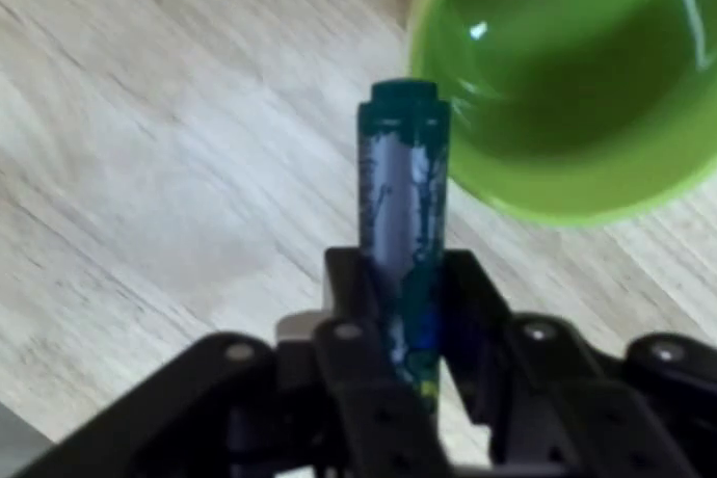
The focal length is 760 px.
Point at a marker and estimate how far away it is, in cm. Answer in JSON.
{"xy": [403, 176], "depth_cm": 15.7}
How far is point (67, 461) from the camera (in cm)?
9.4
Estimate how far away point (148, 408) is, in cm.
10.5
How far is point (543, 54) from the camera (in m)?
0.27
